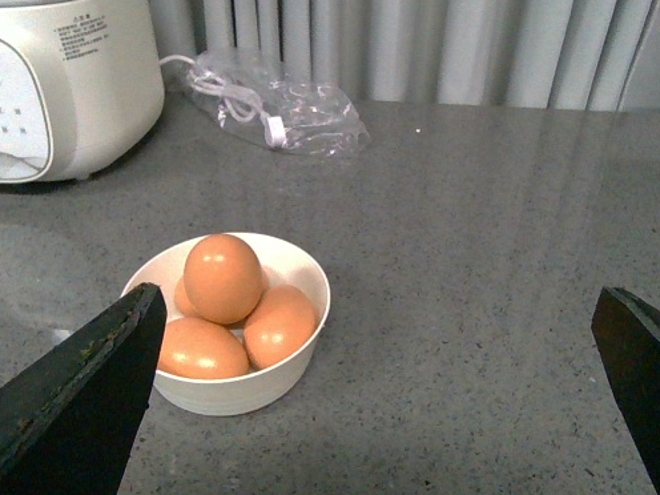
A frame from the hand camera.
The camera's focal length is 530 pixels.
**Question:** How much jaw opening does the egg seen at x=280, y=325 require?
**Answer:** 0.045 metres

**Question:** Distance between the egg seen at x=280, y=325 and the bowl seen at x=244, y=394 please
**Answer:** 0.040 metres

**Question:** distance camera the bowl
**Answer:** 0.266 metres

